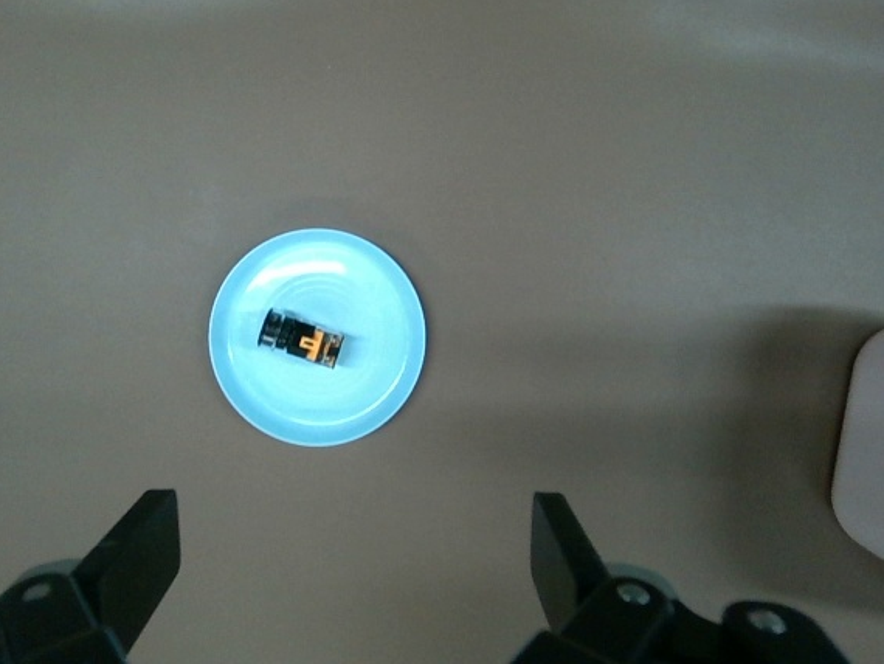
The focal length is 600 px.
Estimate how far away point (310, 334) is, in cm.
49.4
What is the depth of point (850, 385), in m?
0.508
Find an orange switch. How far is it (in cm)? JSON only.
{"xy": [304, 338], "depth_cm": 49.1}
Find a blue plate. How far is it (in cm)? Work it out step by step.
Pixel: (310, 404)
Edge pixels: (317, 228), (317, 446)
Apparent size = 446 − 228 = 218 px
Actual size ≈ 18.7 cm
Depth = focal length × actual size ÷ apparent size = 600 × 18.7 ÷ 218 = 51.5 cm
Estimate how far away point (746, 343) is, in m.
0.521
